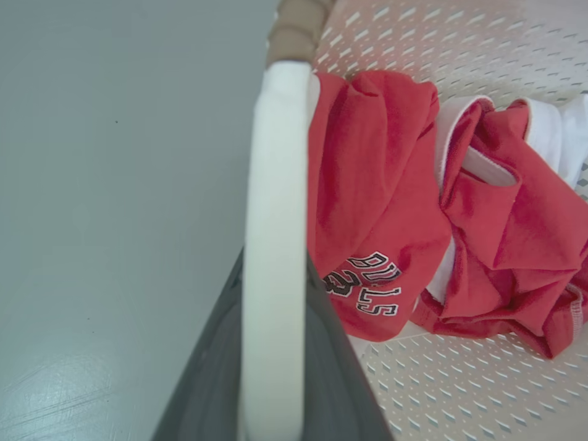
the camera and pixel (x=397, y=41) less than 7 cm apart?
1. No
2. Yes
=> 1
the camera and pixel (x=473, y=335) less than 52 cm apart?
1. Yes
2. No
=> 1
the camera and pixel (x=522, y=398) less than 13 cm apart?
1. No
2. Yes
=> 1
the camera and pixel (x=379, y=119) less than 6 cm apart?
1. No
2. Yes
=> 1
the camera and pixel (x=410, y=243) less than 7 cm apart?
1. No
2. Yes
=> 1
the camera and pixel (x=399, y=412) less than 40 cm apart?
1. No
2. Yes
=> 2
